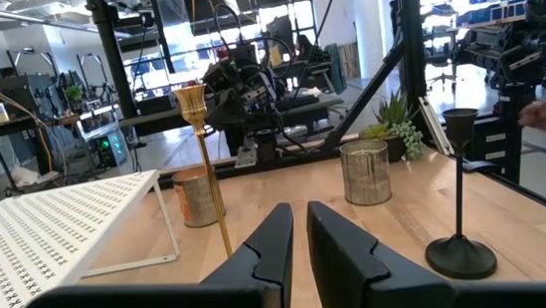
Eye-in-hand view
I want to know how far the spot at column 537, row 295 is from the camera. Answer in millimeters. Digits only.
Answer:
35
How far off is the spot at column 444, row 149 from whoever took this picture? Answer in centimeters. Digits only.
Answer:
68.2
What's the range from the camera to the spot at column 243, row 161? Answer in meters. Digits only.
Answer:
0.803
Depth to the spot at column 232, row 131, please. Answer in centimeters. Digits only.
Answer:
110.9
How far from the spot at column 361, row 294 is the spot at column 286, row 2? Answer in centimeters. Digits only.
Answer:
467.1
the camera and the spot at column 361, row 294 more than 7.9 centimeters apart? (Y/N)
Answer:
N
